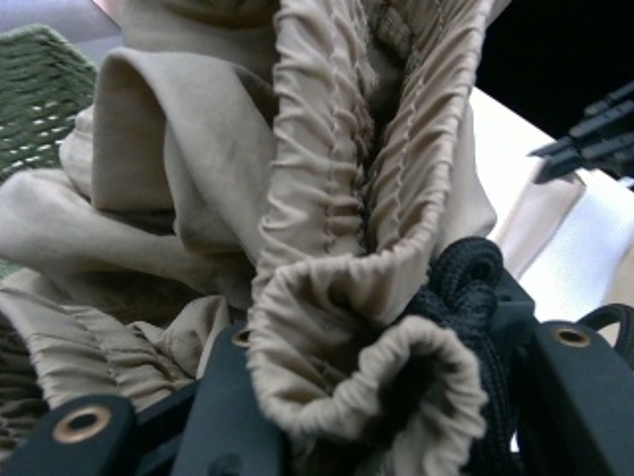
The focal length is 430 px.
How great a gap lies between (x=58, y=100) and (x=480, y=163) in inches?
17.83

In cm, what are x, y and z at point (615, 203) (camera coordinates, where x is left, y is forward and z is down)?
(-38.4, 52.4, -4.5)

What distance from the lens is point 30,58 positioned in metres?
0.368

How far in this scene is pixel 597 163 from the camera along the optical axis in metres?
0.339

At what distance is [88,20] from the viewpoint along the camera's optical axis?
559mm

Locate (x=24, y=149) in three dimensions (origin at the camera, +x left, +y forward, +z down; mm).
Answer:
(258, 399, -78)

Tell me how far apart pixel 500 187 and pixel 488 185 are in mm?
15

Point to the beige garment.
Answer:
(345, 221)

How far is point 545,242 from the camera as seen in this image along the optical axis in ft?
1.482

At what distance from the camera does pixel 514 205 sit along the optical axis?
0.483m

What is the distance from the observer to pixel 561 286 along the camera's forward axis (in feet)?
1.380

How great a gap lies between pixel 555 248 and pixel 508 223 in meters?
0.059

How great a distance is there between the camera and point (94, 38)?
53.6 centimetres

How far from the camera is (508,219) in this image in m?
0.462
